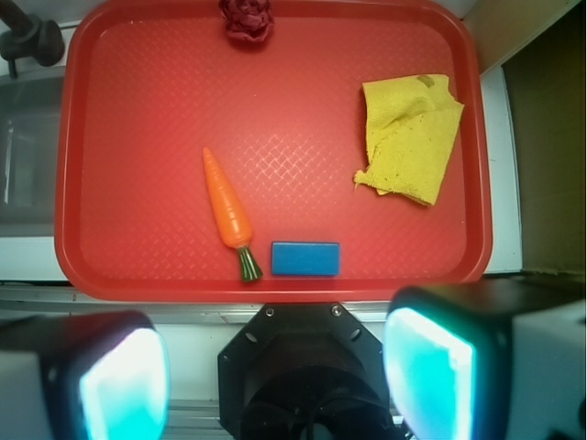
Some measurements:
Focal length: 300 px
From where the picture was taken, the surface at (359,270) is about 28.4 cm away.
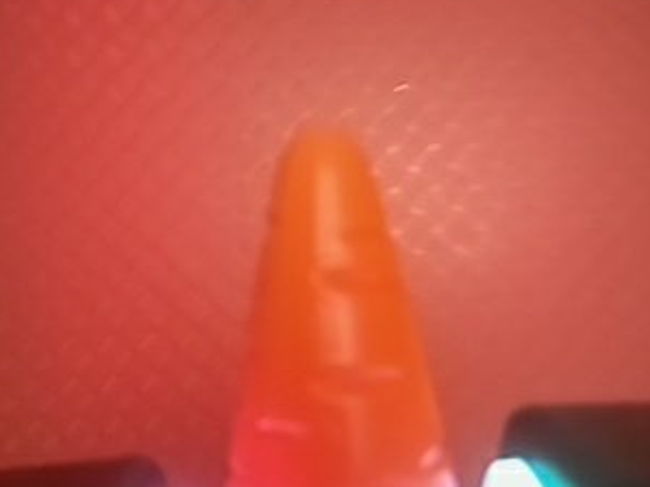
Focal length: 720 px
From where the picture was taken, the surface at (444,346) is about 20.0 cm away.
